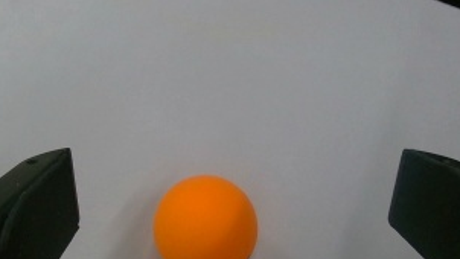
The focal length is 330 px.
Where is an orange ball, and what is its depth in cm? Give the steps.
Location: (206, 215)
Opposite edges: (154, 228), (256, 228)
Apparent size = 256 − 154 = 102 px
Real size ≈ 3.7 cm
Depth = focal length × real size ÷ apparent size = 330 × 3.7 ÷ 102 = 12.0 cm
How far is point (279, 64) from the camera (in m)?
0.205
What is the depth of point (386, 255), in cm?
15.4
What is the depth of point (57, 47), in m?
0.191
